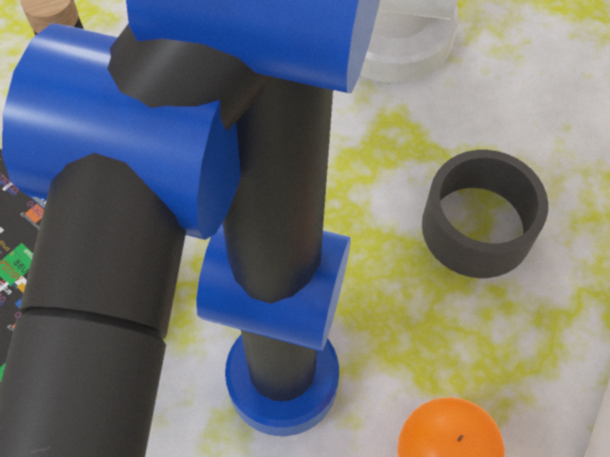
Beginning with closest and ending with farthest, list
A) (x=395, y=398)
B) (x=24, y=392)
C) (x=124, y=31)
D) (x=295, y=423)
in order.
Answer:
(x=24, y=392), (x=124, y=31), (x=295, y=423), (x=395, y=398)

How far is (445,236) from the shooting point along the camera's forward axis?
621 mm

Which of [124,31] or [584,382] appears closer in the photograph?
[124,31]

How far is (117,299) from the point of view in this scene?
0.818 feet

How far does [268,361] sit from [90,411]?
10.14 inches

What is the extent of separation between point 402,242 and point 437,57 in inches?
7.02

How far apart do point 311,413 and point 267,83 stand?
35.1 cm

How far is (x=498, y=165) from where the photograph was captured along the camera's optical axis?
65.2cm

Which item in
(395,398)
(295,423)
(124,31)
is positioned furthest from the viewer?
(395,398)

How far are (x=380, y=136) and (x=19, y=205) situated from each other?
305mm

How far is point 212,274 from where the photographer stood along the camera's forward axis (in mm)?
412

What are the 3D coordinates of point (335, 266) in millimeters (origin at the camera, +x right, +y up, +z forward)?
(15, -19, 409)

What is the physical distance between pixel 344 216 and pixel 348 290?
6.7 cm

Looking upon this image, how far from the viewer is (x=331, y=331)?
2.068 feet

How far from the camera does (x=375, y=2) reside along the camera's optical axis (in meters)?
0.266

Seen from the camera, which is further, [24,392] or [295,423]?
[295,423]

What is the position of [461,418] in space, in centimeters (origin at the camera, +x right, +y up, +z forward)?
(10.3, -12.5, 53.5)

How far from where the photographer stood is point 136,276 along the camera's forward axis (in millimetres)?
253

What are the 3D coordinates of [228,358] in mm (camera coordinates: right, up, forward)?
(-55, -94, 587)

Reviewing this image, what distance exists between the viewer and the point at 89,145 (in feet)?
0.854

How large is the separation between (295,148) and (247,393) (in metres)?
0.312

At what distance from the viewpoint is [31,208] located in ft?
2.021
